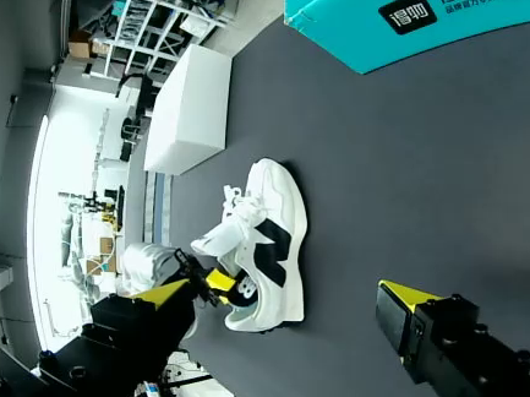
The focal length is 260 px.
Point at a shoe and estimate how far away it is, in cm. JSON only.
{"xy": [258, 238], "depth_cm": 38.1}
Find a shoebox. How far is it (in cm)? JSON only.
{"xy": [372, 5], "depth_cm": 21.4}
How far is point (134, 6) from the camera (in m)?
2.260
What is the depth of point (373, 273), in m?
0.313
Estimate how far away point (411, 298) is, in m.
0.084
